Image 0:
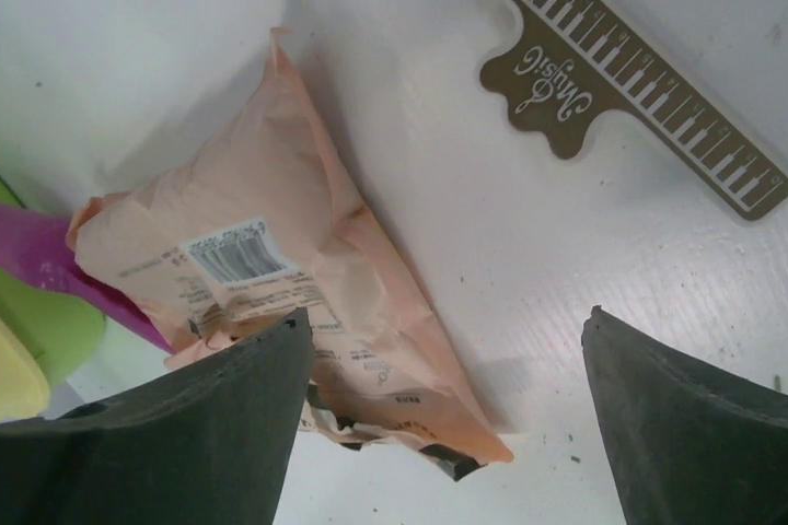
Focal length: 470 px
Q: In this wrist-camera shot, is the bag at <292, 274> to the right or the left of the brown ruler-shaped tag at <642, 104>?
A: left
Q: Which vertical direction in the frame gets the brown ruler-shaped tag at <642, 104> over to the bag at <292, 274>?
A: down
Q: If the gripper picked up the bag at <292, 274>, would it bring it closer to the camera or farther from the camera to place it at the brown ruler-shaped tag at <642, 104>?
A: closer
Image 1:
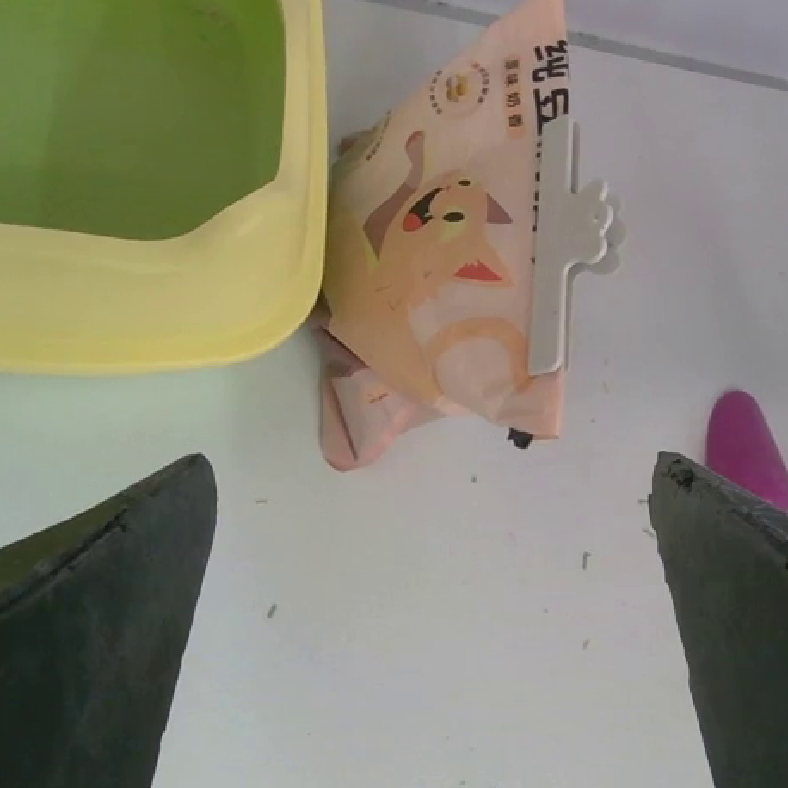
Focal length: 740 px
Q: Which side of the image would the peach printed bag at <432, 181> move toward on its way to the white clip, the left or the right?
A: right
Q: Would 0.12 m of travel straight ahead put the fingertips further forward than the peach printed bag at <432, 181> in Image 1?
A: nope
